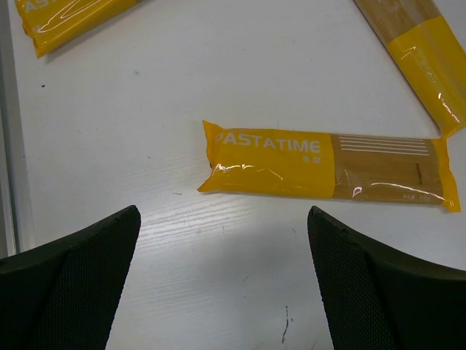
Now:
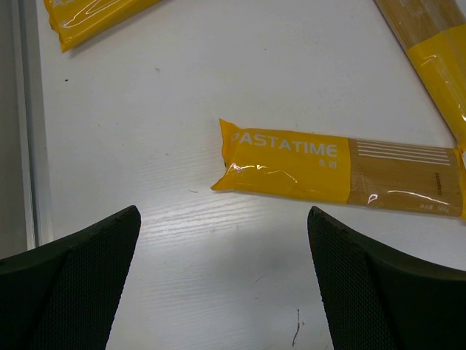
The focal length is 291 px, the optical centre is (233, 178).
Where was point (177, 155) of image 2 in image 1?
[160, 157]
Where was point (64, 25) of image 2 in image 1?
[38, 30]
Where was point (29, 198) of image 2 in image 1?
[10, 208]
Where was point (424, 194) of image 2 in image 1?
[406, 185]
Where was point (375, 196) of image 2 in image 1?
[359, 189]
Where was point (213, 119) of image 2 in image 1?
[196, 121]
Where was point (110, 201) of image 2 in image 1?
[93, 207]
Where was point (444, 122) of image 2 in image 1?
[424, 114]
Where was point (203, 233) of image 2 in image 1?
[189, 235]
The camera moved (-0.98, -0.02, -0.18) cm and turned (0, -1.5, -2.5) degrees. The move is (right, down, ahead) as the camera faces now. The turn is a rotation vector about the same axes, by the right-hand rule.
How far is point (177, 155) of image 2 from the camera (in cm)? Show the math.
Same point in image 1: (160, 157)
Lens distortion: small
Without the rotation = (160, 157) rotated by (0, 1.5, 2.5) degrees = (169, 154)
Shift in x = 169 - 177 = -8 px, too small to triangulate
Depth by eye: about 35.9 cm
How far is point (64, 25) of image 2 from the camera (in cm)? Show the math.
Same point in image 1: (38, 30)
Lens distortion: small
Without the rotation = (38, 30) rotated by (0, 1.5, 2.5) degrees = (55, 24)
Shift in x = 55 - 64 = -9 px, too small to triangulate
Depth by eye: about 36.1 cm
